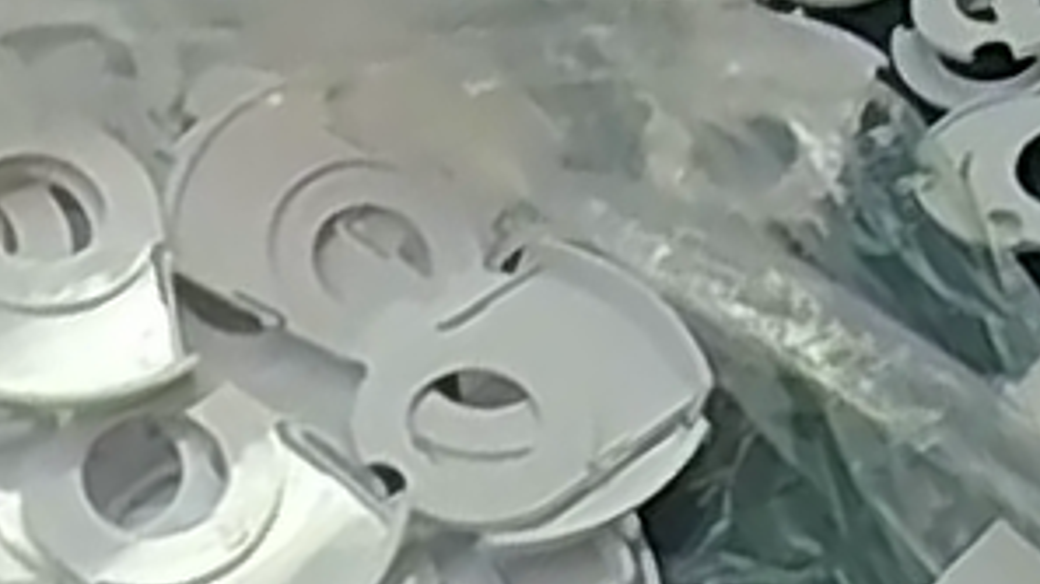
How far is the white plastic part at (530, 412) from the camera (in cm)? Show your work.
Endpoints: (352, 398), (708, 398)
Real size ≈ 8.1 cm
Size in pixels = 708 - 352 = 356 px
Focal length ≈ 2050 px
Distance from the camera = focal length * real size / size in pixels = 2050 * 8.1 / 356 = 46.6 cm
